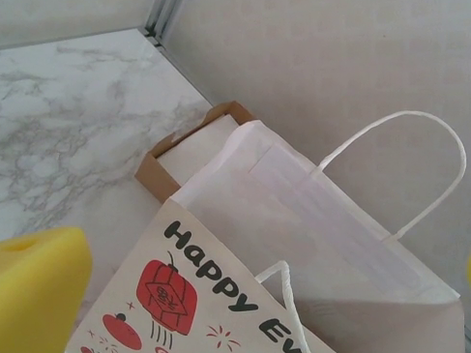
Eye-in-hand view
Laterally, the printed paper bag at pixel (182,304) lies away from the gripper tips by 2.4 inches left.
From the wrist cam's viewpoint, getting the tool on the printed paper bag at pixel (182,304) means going down.
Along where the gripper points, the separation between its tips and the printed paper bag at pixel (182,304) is 3.3 inches.
